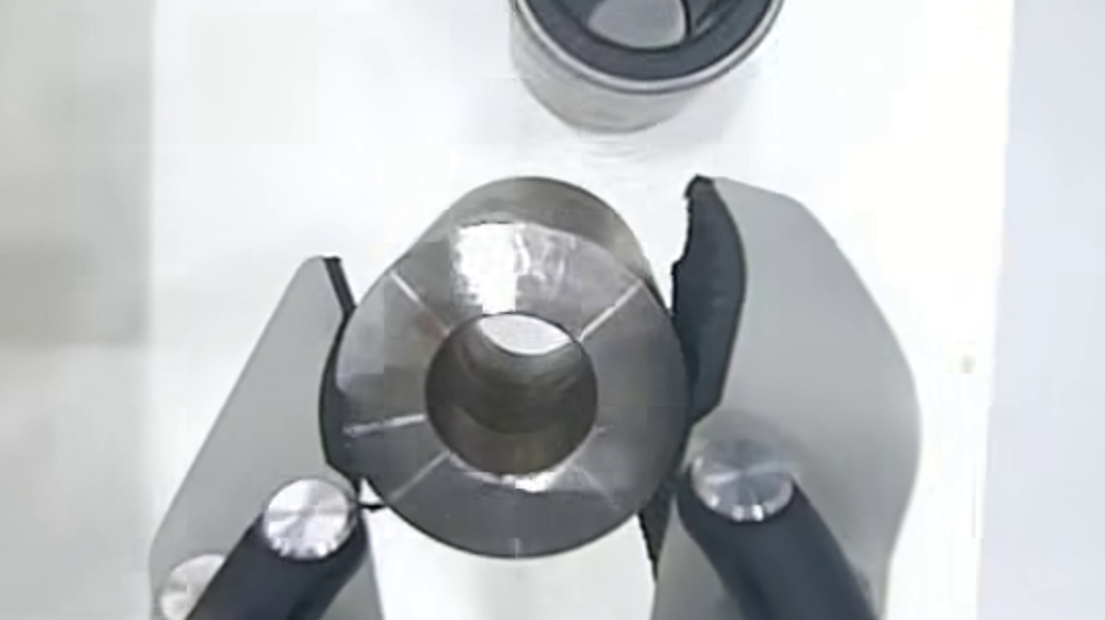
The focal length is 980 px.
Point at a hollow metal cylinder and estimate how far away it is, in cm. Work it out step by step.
Pixel: (512, 395)
Opposite edges: (392, 511), (644, 260)
Apparent size = √((644 - 392)² + (511 - 260)²) = 356 px
Real size ≈ 3.8 cm
Depth = focal length · real size / apparent size = 980 · 3.8 / 356 = 10.5 cm
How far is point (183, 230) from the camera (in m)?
0.247
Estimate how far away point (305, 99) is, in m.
0.245
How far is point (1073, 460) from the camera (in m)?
0.833
